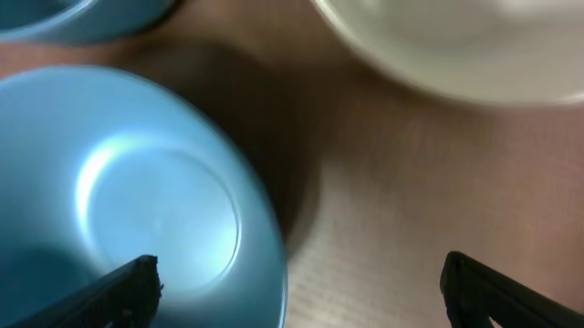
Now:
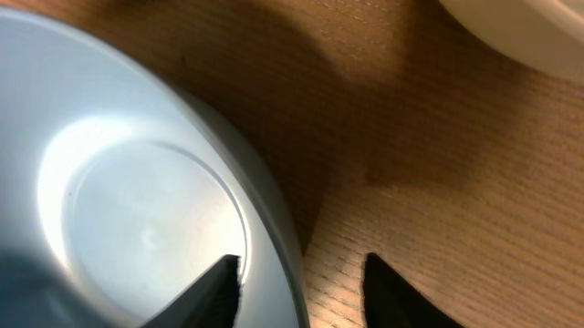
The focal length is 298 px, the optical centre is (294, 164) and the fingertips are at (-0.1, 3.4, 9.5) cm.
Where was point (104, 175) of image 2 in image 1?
[118, 176]
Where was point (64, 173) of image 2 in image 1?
[90, 179]
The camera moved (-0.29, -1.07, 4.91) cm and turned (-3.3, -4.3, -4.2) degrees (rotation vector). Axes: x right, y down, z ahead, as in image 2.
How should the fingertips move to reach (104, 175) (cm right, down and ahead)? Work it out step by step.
In image 1: (118, 176)
Lens distortion: small
Corrected for the turn = (118, 176) rotated by (3.3, 4.3, 4.2) degrees = (147, 147)
Parallax in x = 147 - 104 = 43 px
Pixels from centre = 147 - 294 = -147 px
Depth = (focal length * move right - pixels from centre * move ahead) / parallax = (298 * (-0.29) - (-147) * 4.91) / 43 = (-86.42 - (-721.77)) / 43 = 635.35 / 43 = 14.8 cm
Right of the camera ≈ -9.6 cm
Down from the camera ≈ 0.5 cm
Offset = (right, down, depth) - fingertips = (-9.6, 0.5, 14.8) - (-0.1, 3.4, 9.5) = (-9.5, -2.9, 5.3) cm
Between the fingers? no
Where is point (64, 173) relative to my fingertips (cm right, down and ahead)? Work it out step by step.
In image 1: (90, 179)
Lens distortion: small
Corrected for the turn = (90, 179) rotated by (3.3, 4.3, 4.2) degrees = (121, 148)
Parallax in x = 121 - 64 = 57 px
Pixels from centre = 121 - 294 = -173 px
Depth = (focal length * move right - pixels from centre * move ahead) / parallax = (298 * (-0.29) - (-173) * 4.91) / 57 = (-86.42 - (-849.43)) / 57 = 763.01 / 57 = 13.4 cm
Right of the camera ≈ -10.5 cm
Down from the camera ≈ 0.4 cm
Offset = (right, down, depth) - fingertips = (-10.5, 0.4, 13.4) - (-0.1, 3.4, 9.5) = (-10.4, -3.0, 3.9) cm
Between the fingers? no
